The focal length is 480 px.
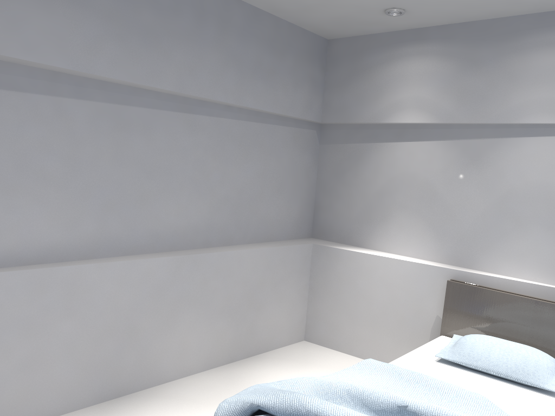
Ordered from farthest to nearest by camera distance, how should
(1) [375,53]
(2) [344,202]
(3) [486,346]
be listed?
(2) [344,202] > (1) [375,53] > (3) [486,346]

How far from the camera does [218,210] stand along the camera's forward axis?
12.2 ft

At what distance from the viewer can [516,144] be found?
344cm

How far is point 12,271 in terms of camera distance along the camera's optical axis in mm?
2561

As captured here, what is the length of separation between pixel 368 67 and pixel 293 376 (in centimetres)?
261

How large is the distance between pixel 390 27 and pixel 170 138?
6.55 ft

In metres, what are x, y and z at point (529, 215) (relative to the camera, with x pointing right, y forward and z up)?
(1.78, 3.39, -0.06)

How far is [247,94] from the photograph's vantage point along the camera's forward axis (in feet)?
12.0

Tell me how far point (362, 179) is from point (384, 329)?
1299mm

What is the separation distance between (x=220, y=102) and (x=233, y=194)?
0.74 metres

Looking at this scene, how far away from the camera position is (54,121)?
2728mm

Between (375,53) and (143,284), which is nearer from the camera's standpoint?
(143,284)

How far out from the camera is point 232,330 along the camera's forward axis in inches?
148

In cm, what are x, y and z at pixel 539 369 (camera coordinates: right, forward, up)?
(150, 275, -92)

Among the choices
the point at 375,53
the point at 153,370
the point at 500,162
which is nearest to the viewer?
the point at 153,370

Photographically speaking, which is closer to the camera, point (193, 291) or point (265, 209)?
point (193, 291)

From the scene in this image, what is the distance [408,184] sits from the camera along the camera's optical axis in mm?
3998

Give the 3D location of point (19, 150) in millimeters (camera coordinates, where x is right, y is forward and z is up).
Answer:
(-1399, 2609, 310)

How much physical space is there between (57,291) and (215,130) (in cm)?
158

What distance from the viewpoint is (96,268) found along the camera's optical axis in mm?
2895

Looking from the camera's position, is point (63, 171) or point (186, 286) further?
point (186, 286)

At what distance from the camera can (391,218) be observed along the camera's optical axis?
411 cm

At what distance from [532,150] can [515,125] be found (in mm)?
213
